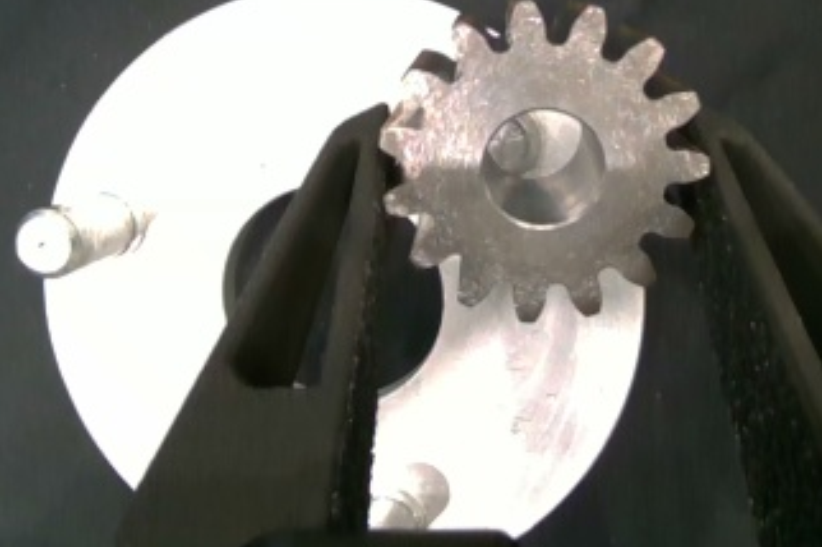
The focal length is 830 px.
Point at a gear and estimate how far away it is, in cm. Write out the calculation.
Location: (527, 198)
Endpoints: (525, 0), (559, 284)
Span in pixels = √((559 − 525)² + (284 − 0)²) = 286 px
Physical span ≈ 3.6 cm
Distance = focal length × physical span / span in pixels = 830 × 3.6 / 286 = 10.4 cm
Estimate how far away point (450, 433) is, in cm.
18.2
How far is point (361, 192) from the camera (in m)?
0.10
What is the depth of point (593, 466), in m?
0.19
